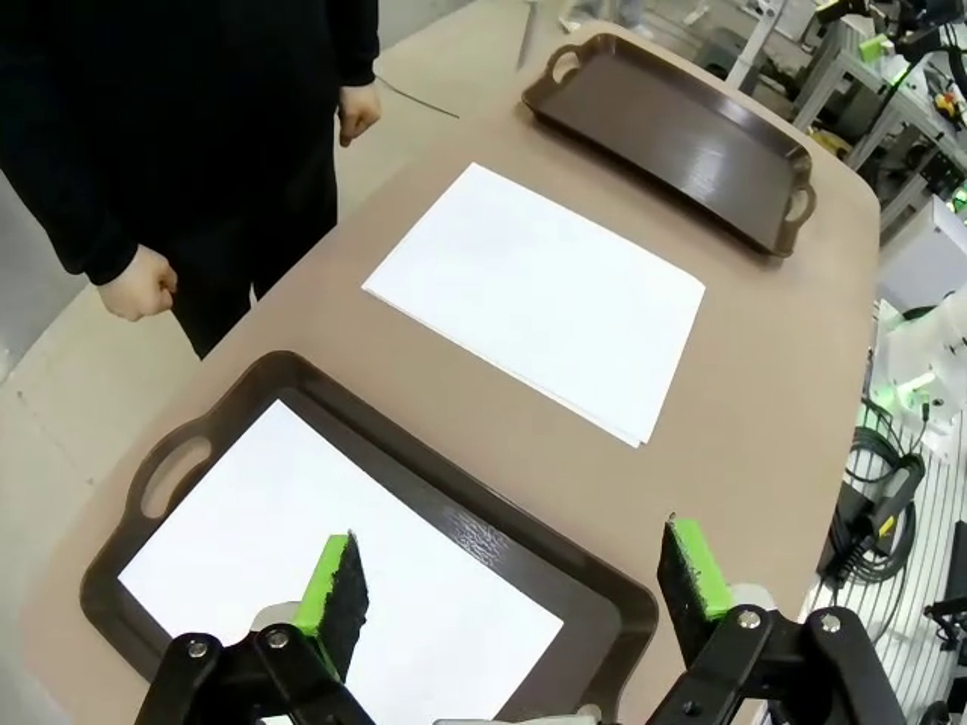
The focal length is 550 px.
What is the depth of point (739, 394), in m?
0.518
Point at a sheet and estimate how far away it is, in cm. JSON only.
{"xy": [552, 298], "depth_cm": 53.0}
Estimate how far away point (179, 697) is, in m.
0.072
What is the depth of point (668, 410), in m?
0.497
